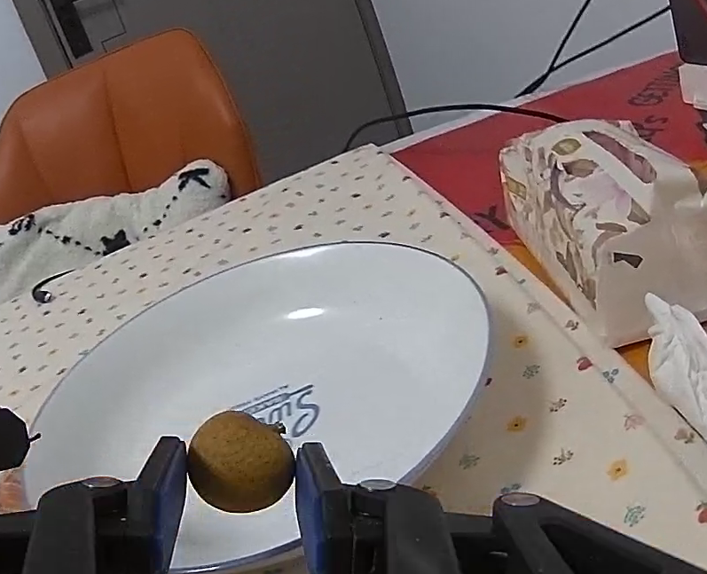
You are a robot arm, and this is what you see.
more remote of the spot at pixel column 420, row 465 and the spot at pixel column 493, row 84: spot at pixel column 493, row 84
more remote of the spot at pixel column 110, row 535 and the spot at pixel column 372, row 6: spot at pixel column 372, row 6
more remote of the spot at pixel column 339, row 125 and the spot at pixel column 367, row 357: spot at pixel column 339, row 125
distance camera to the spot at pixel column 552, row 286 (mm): 322
